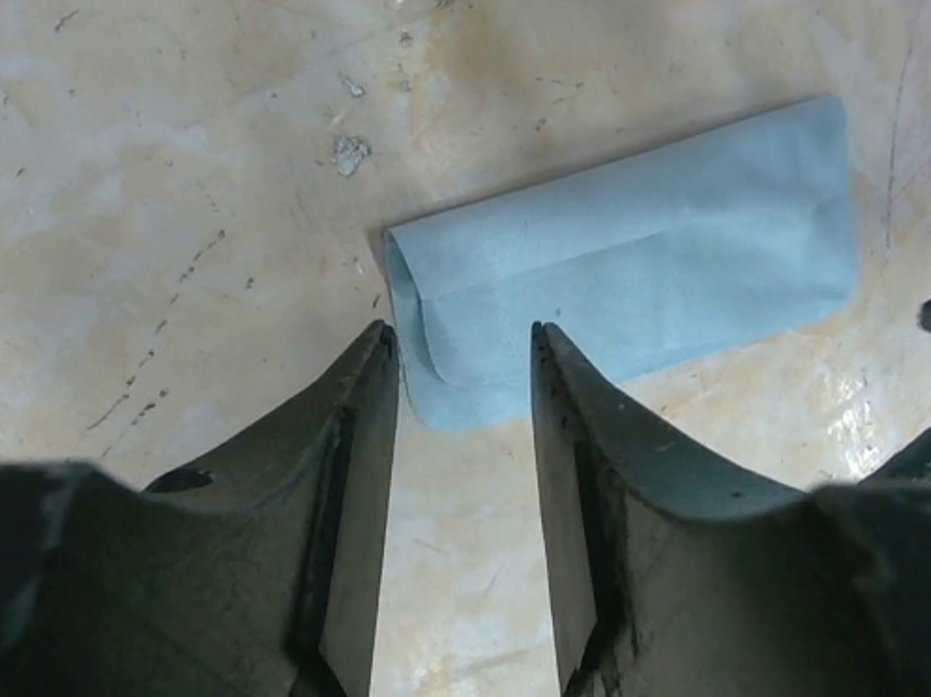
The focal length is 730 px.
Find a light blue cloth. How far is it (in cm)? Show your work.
Pixel: (699, 246)
Edge pixels: (600, 168), (661, 367)
Apparent size = sqrt((661 - 600)^2 + (367 - 168)^2) = 208 px
Physical size ≈ 5.7 cm
Distance from the camera = focal length * physical size / apparent size = 730 * 5.7 / 208 = 20.0 cm
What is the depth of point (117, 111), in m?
0.147
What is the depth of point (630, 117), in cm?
18.9
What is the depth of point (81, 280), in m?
0.148
